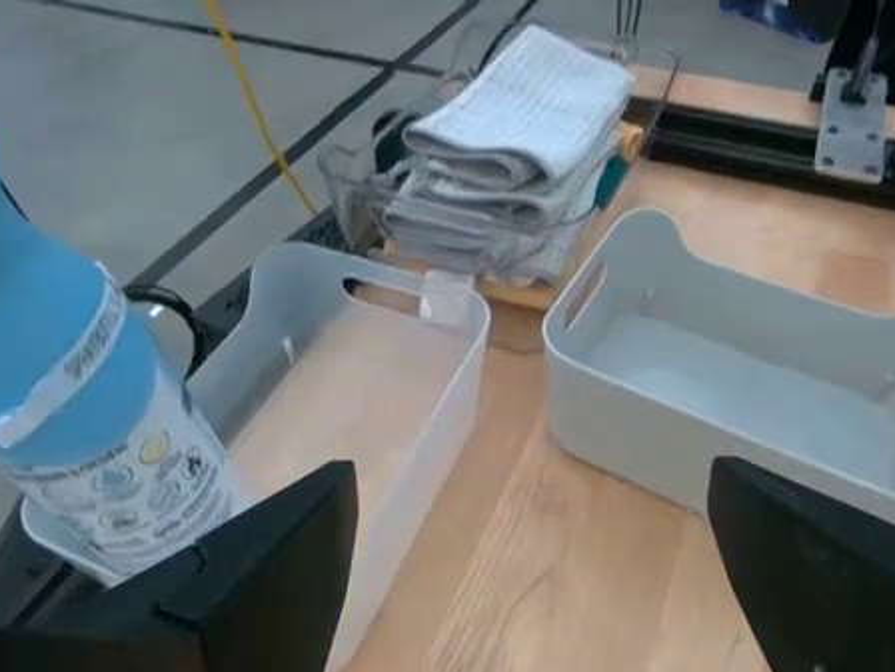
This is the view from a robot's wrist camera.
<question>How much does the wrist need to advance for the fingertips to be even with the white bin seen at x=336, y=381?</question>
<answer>10.8 in.</answer>
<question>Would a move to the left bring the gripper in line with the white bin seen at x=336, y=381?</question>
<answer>Yep.</answer>
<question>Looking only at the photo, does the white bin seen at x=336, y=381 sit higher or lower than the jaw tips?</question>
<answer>Higher.</answer>
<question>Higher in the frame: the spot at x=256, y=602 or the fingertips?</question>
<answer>The fingertips.</answer>
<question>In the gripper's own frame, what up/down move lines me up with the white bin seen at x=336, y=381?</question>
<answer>Down 3.5 in.</answer>
